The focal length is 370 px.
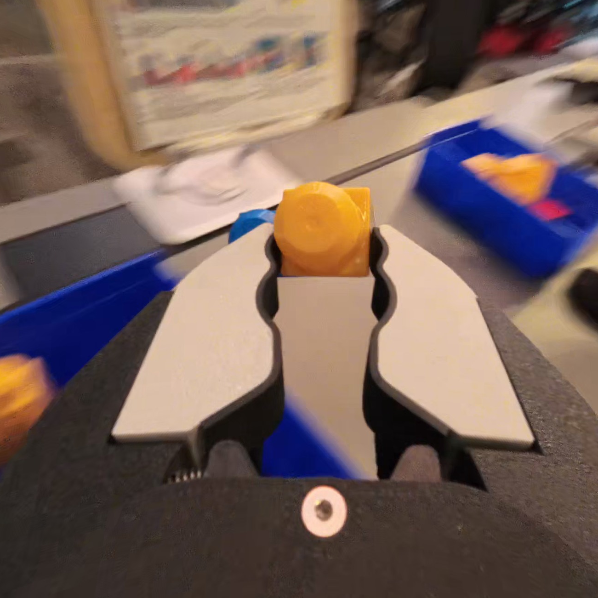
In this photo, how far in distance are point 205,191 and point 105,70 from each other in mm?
231

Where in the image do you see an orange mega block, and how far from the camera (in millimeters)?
(321,228), 108 millimeters

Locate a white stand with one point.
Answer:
[202, 192]

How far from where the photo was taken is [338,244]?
4.30 inches

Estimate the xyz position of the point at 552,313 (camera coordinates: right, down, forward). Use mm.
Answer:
(369, 17, 516)

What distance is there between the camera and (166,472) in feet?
0.21

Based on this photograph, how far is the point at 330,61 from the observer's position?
45.1 centimetres

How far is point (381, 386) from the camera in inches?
2.87

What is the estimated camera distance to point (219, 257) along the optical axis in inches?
4.28

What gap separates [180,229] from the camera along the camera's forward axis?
496 mm

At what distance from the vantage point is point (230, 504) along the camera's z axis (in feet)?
0.18

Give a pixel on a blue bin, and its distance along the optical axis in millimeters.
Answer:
(30, 326), 302 millimeters

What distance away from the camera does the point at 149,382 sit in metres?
0.08

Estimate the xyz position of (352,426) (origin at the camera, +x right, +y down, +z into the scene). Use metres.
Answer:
(0.055, 0.120, 0.381)
